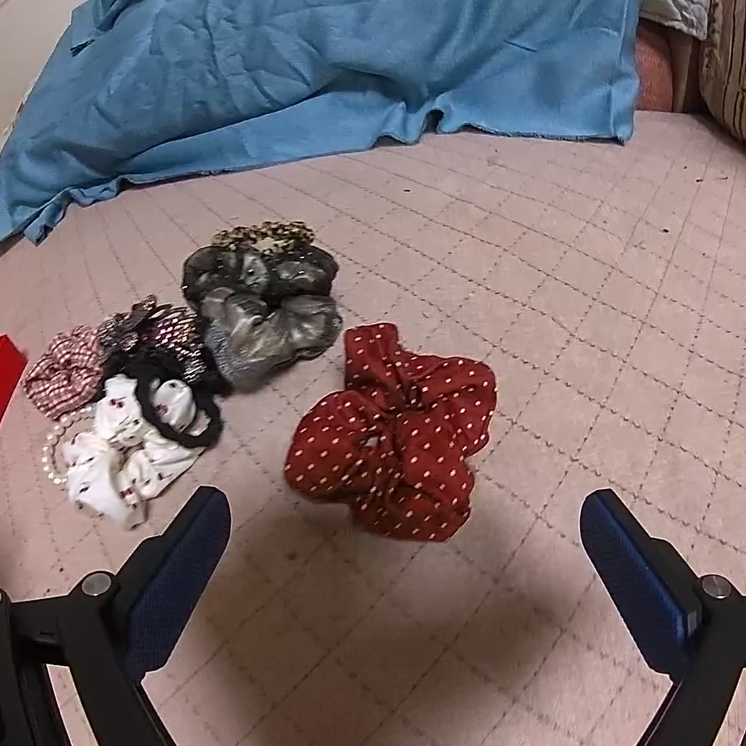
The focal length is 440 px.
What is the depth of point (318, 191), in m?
0.368
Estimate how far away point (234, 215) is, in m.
0.365
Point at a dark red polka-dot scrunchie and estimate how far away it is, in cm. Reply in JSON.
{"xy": [386, 445], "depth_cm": 18.4}
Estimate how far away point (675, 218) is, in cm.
29.3
